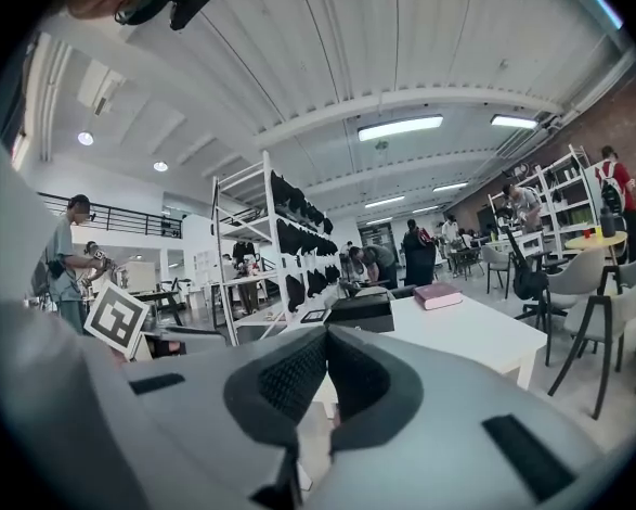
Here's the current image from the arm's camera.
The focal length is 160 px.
| pixel x=338, y=174 to the book at x=438, y=294 depth separation | 2.76 m |
| pixel x=197, y=228 distance from viewpoint | 4.46 m |
| the box at x=361, y=310 depth from viewpoint | 0.62 m |
| pixel x=351, y=126/pixel x=467, y=166 farther from lens | Pixel x=467, y=166 |
| the box at x=361, y=310–the book at x=438, y=294 distance | 0.31 m |
| nearer to lens (pixel x=290, y=284 / pixel x=419, y=178) | Pixel x=290, y=284 |
